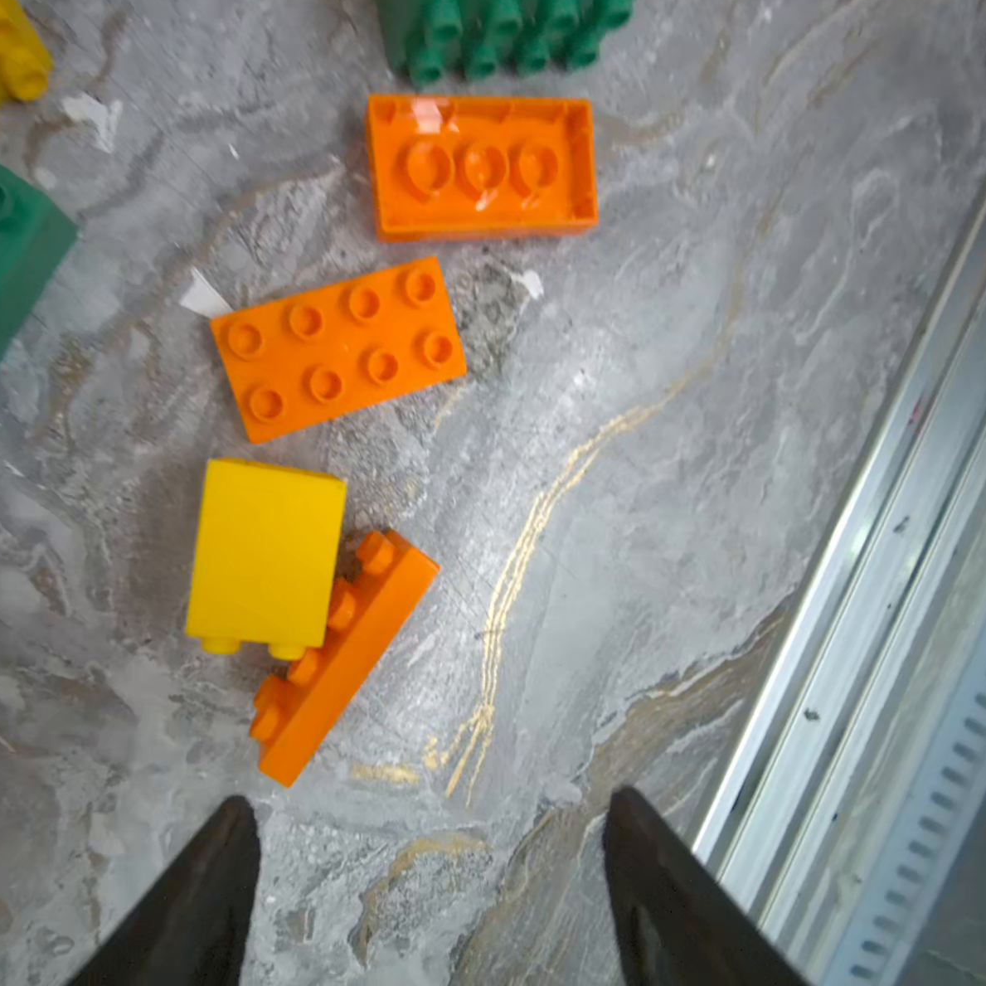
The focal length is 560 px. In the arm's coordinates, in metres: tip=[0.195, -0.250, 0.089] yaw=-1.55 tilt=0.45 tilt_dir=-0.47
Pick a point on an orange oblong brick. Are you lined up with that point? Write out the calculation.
Orange oblong brick: pixel (299, 704)
Spot straight below the gripper: (364, 663)
Gap right in the image ≈ -0.020 m
Gap up in the image ≈ 0.002 m
Image right, in the arm's axes = (cos(yaw), sin(yaw)) = (cos(-1.55), sin(-1.55)) = (0.021, -1.000)
Image up, in the arm's axes = (-sin(yaw), cos(yaw)) = (1.000, 0.021)
Move = gap right · image right + gap up · image up = -0.020 · (0.021, -1.000) + 0.002 · (1.000, 0.021) = (0.002, 0.020) m
New position = tip + move = (0.195, -0.250) + (0.002, 0.020) = (0.197, -0.230) m
Distance to move = √(0.002² + 0.020²) = 0.02010 m
Lined up (within 0.02 m)? 0.02010 ≥ 0.02, so no
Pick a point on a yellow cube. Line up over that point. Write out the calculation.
Yellow cube: pixel (272, 511)
Spot straight below the gripper: (364, 663)
Gap right in the image ≈ -0.025 m
Gap up in the image ≈ 0.048 m
Image right, in the arm's axes = (cos(yaw), sin(yaw)) = (cos(-1.55), sin(-1.55)) = (0.021, -1.000)
Image up, in the arm's axes = (-sin(yaw), cos(yaw)) = (1.000, 0.021)
Move = gap right · image right + gap up · image up = -0.025 · (0.021, -1.000) + 0.048 · (1.000, 0.021) = (0.047, 0.026) m
New position = tip + move = (0.195, -0.250) + (0.047, 0.026) = (0.242, -0.224) m
Distance to move = √(0.047² + 0.026²) = 0.054 m
Already lined up (within 0.02 m)? 0.054 ≥ 0.02, so no
